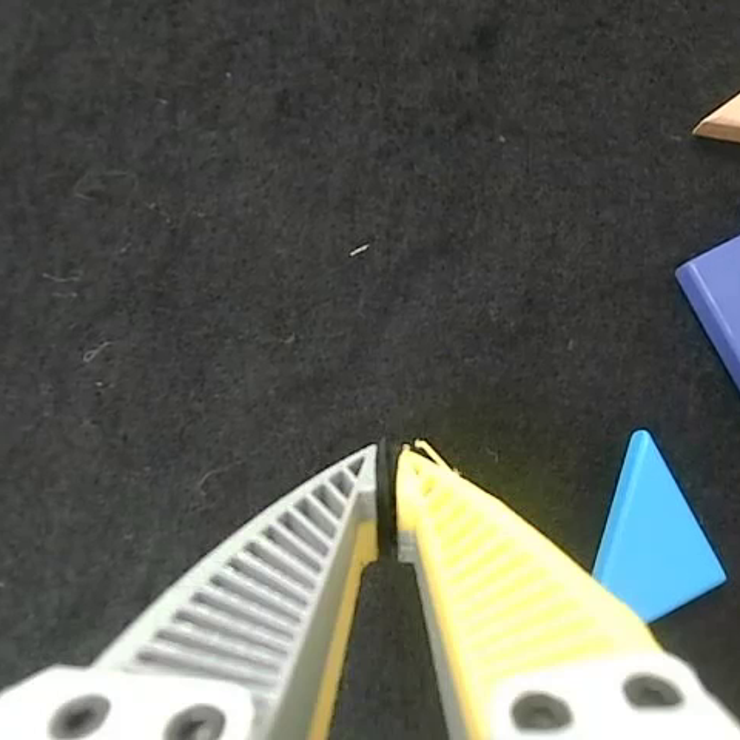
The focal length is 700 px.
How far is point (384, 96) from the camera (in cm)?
16.3
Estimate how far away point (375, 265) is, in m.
0.158
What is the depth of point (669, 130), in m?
0.162
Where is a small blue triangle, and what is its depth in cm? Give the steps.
Position in the image: (654, 532)
Edge pixels: (596, 552), (687, 503)
Size in the image = √((687 − 596)² + (552 − 503)²) = 103 px
Physical size ≈ 2.1 cm
Distance = focal length × physical size / size in the image = 700 × 2.1 / 103 = 14.3 cm
